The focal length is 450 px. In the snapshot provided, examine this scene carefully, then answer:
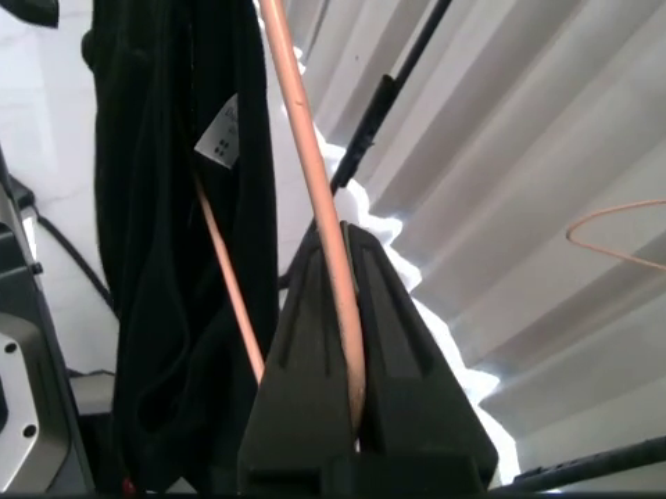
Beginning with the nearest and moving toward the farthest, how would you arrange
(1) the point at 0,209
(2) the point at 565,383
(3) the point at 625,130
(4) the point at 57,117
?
(1) the point at 0,209, (3) the point at 625,130, (2) the point at 565,383, (4) the point at 57,117

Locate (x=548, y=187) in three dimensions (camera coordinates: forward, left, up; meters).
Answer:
(1.124, -0.522, 0.151)

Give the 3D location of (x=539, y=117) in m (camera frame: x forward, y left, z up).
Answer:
(1.118, -0.497, 0.322)

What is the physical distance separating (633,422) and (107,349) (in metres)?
1.240

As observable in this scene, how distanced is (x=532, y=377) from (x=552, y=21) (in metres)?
0.885

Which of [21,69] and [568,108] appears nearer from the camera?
[568,108]

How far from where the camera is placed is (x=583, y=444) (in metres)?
1.145

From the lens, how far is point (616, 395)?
1.064 m

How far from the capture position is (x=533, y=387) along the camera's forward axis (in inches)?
48.70

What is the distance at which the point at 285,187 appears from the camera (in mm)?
1609

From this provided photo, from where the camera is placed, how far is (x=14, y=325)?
305 mm

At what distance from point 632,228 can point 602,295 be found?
17.3 centimetres

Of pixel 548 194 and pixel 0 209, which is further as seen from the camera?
pixel 548 194

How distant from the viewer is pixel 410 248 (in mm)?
1586

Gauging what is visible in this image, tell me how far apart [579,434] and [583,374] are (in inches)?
6.40

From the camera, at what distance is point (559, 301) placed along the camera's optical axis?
1.143 m

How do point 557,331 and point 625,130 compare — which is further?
point 557,331

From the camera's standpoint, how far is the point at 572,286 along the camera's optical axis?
3.647 feet

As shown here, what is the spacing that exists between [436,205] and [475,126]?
0.885 ft

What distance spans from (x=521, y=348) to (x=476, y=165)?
0.525 m

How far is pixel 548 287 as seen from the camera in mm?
1168

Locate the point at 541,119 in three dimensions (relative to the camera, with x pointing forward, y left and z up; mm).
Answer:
(1113, -502, 314)

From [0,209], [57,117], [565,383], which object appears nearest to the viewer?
[0,209]
